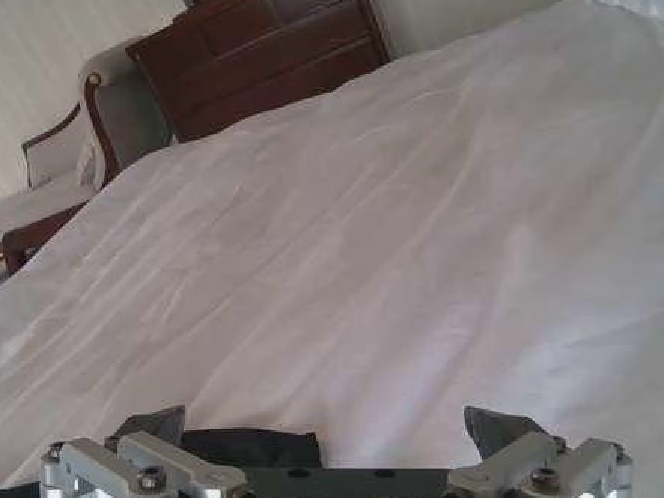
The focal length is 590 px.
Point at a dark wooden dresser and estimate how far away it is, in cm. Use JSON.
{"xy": [277, 38], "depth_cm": 274.4}
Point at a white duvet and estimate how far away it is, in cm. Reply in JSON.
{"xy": [527, 218], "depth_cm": 52.5}
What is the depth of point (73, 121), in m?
3.497
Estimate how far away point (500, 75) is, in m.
0.881
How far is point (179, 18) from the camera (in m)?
2.797
